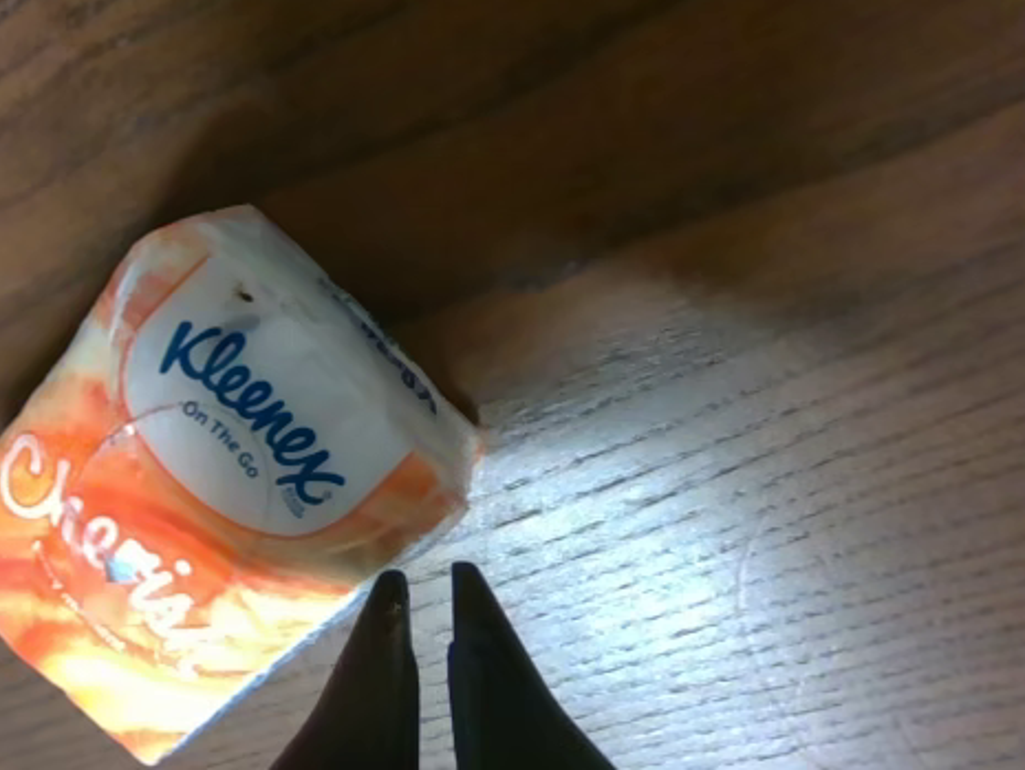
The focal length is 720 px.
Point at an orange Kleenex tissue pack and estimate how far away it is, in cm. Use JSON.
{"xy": [210, 526], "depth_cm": 9.2}
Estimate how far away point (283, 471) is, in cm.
9.1
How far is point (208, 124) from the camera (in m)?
0.106
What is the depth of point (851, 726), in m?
0.122
